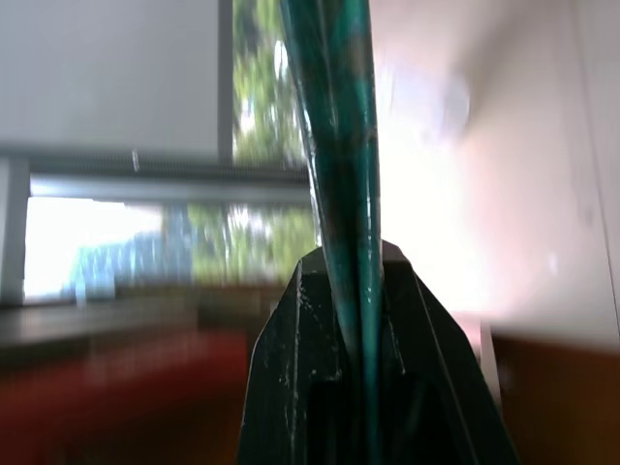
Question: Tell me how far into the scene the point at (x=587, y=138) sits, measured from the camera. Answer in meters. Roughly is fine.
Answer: 0.29

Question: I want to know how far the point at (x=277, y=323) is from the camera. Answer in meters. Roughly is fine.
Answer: 0.07

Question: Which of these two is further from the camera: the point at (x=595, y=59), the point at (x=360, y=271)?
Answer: point at (x=595, y=59)

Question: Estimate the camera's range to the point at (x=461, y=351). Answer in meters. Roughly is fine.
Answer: 0.06

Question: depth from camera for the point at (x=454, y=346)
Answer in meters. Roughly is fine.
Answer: 0.06

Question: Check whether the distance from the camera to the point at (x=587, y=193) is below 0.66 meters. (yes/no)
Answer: Yes.

